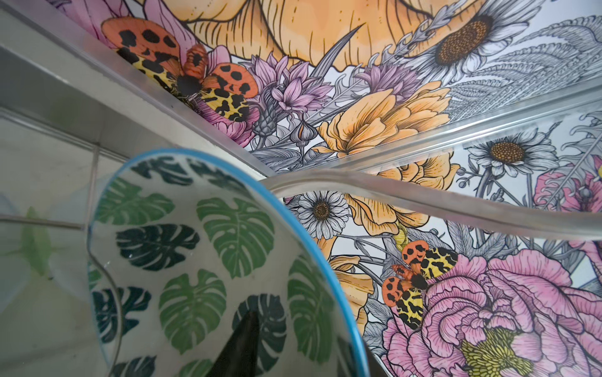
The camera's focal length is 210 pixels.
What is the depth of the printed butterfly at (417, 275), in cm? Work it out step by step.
Actual size ≈ 13.3 cm
Edges: (397, 311), (433, 249)
Size in the image = √((433 − 397)² + (311 − 249)²) = 72 px
Distance = focal length × actual size ÷ size in the image = 210 × 13.3 ÷ 72 = 38.8 cm
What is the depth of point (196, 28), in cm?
17.8
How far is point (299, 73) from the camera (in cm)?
23.8
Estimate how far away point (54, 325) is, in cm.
10.2
